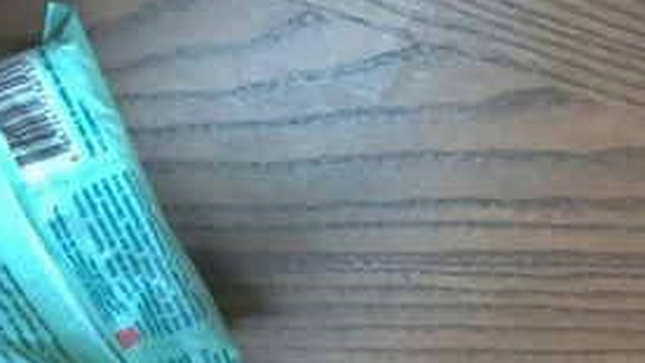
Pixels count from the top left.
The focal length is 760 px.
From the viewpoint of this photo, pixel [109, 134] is 0.19m away.
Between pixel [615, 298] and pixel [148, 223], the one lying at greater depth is pixel [615, 298].
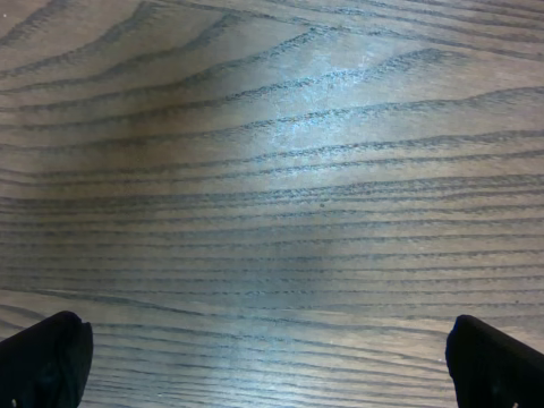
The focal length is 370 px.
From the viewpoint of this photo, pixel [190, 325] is 0.16m away.
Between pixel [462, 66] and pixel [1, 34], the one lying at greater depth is pixel [462, 66].
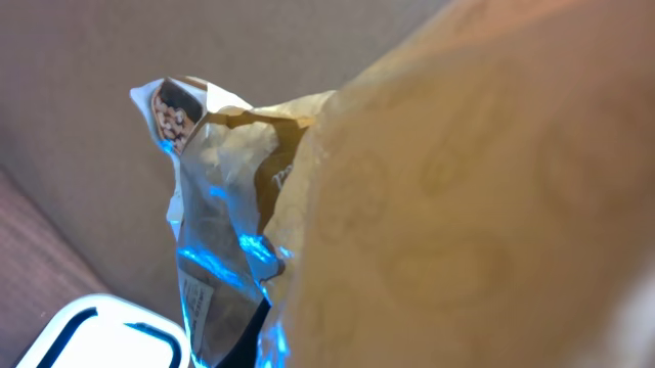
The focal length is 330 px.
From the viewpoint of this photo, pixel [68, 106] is 0.28m away.
